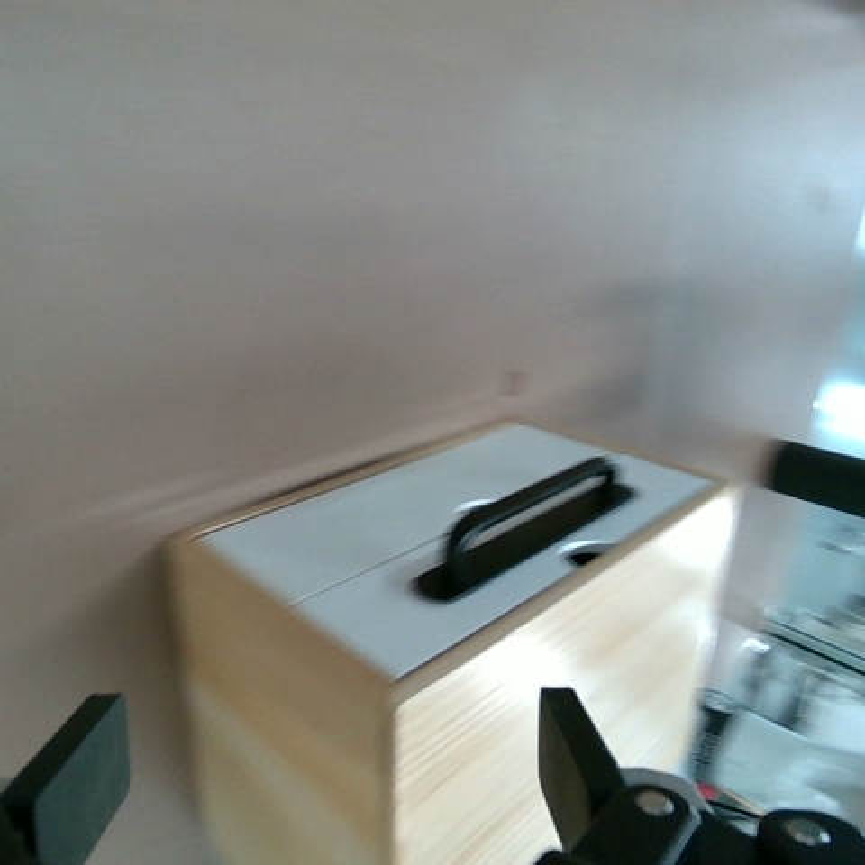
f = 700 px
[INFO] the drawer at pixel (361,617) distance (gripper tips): 19 cm
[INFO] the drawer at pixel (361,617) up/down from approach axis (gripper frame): 4 cm down
